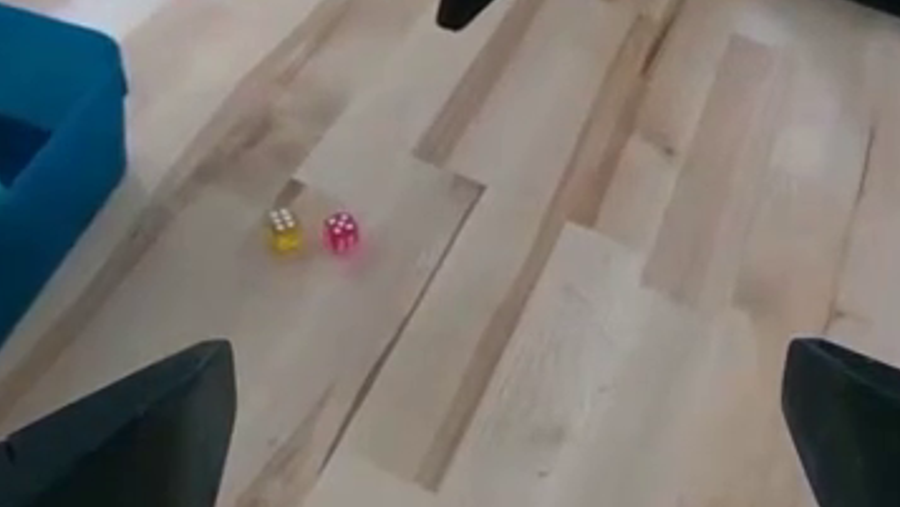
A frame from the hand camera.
(1) Where is the blue tray near (56, 54) vertically in the frame compared to the tiny yellow die near (286, 235), up or down?
Solution: Up
(2) in this photo, which way does the tiny yellow die near (286, 235) have to slide to end up at the blue tray near (56, 54): right or left?
Solution: Left
